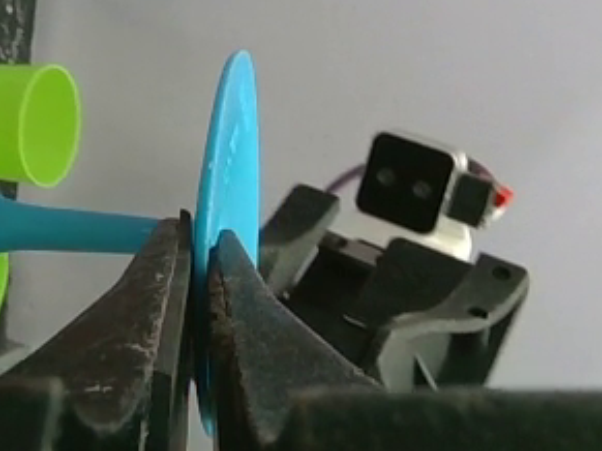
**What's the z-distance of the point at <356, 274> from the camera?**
The camera is 36.3 cm from the point at <356, 274>.

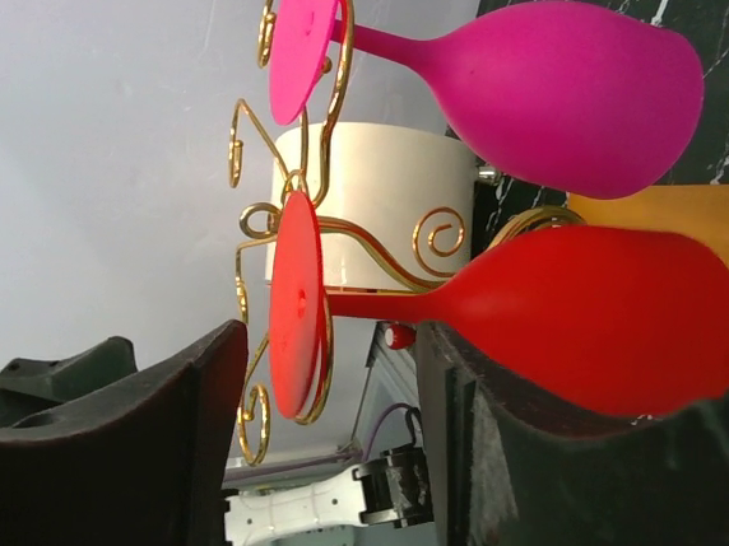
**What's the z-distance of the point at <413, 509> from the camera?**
The camera is 52.7 cm from the point at <413, 509>.

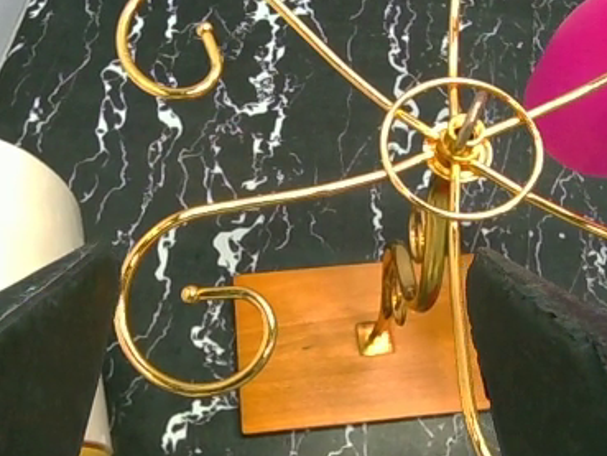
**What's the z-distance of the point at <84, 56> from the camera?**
The camera is 61.5 cm from the point at <84, 56>.

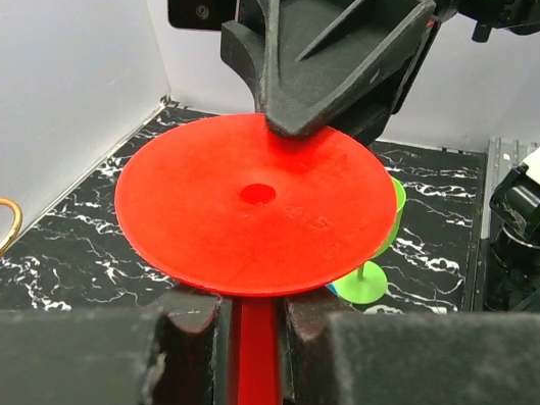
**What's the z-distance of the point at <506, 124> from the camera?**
The camera is 72.6 cm from the point at <506, 124>.

